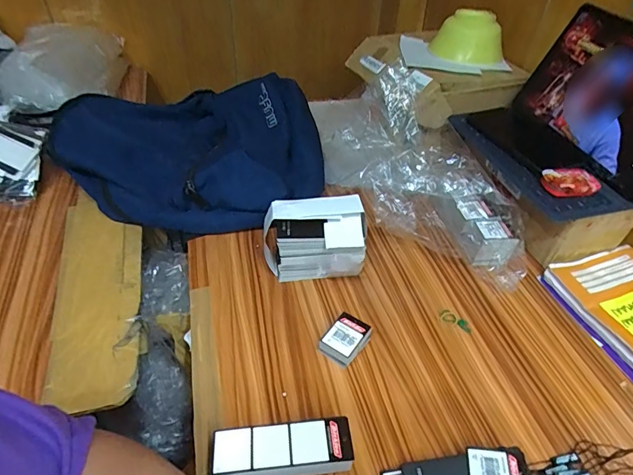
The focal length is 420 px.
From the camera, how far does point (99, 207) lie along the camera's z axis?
64.5 cm

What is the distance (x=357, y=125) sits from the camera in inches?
25.22

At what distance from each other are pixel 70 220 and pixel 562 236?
70.5 centimetres

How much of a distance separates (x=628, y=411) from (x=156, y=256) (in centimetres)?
60.0

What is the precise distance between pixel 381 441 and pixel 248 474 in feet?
0.451

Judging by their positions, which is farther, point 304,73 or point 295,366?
point 304,73

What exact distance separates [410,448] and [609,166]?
0.448 metres

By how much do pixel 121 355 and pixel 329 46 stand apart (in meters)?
1.067

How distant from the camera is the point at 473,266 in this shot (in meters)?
0.592

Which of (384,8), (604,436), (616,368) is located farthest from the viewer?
(384,8)

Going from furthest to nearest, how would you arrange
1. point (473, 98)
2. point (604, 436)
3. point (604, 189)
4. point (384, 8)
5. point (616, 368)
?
point (384, 8)
point (473, 98)
point (604, 189)
point (616, 368)
point (604, 436)

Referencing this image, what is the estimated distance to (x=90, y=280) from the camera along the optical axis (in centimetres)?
55.5

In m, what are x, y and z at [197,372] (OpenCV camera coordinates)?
(-0.130, 0.148, 0.460)

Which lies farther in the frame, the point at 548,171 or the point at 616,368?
the point at 548,171

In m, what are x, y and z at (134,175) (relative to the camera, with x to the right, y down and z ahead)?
(-0.279, -0.095, 0.645)

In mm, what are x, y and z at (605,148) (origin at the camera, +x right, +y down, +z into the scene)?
(388, -119, 566)

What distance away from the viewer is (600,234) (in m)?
0.572

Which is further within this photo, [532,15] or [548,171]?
[532,15]

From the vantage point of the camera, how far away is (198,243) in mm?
615

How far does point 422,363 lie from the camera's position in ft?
1.588

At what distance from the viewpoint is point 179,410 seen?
60.8 cm

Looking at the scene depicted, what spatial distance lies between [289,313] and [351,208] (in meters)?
0.152

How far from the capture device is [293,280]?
559 millimetres
